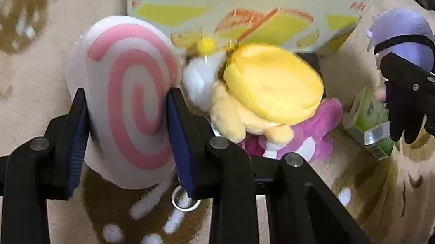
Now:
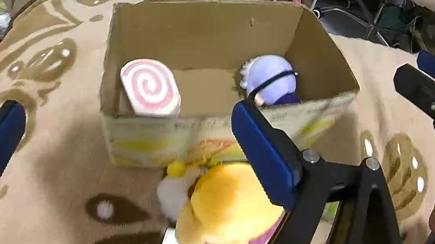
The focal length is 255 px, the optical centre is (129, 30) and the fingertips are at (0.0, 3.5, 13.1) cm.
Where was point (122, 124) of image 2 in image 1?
out of view
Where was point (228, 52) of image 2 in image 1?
out of view
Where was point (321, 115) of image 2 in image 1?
[348, 5]
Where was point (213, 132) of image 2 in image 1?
out of view
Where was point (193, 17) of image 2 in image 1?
out of view
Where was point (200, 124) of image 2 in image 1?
out of view
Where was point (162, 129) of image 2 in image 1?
out of view
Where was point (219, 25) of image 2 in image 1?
out of view
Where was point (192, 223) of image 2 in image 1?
[230, 104]
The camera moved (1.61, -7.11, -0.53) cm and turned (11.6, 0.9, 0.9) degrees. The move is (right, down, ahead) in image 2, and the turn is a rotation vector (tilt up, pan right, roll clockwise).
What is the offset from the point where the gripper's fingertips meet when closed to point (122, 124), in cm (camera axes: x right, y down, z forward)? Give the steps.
In image 1: out of view, so can't triangulate
Depth ≈ 17.2 cm
Right of the camera ≈ -0.5 cm
Down from the camera ≈ 6.6 cm
From the fingertips = (right, down, depth) - fingertips = (-0.5, 6.6, 17.2) - (0.0, 3.5, 13.1) = (-0.5, 3.1, 4.1) cm
Would closing now pinch that exact spot? no
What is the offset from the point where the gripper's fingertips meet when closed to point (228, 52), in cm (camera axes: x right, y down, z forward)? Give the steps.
In image 1: out of view, so can't triangulate
Depth ≈ 31.7 cm
Right of the camera ≈ 13.1 cm
Down from the camera ≈ 2.9 cm
From the fingertips = (right, down, depth) - fingertips = (13.1, 2.9, 31.7) - (0.0, 3.5, 13.1) = (13.1, -0.6, 18.6) cm
Would closing now pinch that exact spot? no
